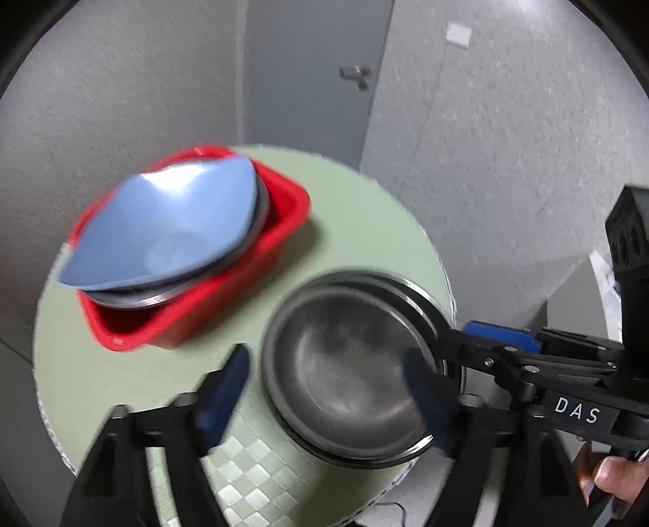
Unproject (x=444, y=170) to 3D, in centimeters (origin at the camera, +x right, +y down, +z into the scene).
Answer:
(45.8, -41.4, 81.9)

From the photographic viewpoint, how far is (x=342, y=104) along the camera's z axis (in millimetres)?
903

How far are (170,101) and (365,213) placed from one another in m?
1.175

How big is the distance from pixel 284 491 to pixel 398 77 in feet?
3.519

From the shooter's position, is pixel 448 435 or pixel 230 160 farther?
pixel 230 160

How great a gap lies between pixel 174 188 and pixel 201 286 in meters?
0.144

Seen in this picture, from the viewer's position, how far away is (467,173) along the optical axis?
2.515 feet

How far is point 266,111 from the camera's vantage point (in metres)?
1.140

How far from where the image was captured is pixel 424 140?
782mm

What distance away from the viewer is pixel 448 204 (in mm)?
906

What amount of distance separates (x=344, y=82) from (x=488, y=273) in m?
1.054

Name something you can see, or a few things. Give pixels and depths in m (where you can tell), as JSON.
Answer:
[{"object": "steel plate", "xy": [259, 215], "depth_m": 0.215}, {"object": "blue plate", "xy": [162, 231]}, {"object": "round green table", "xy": [365, 211], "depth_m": 0.352}, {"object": "red basket", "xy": [196, 303]}, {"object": "steel bowl", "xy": [349, 365]}]

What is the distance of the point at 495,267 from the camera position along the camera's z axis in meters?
0.937

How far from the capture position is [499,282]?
963 mm

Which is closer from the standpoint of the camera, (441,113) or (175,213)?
(175,213)

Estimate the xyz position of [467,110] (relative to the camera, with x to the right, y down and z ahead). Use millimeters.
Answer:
(481, -568, 601)

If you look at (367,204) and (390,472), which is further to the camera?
(367,204)

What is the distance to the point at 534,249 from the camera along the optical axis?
2.475 ft
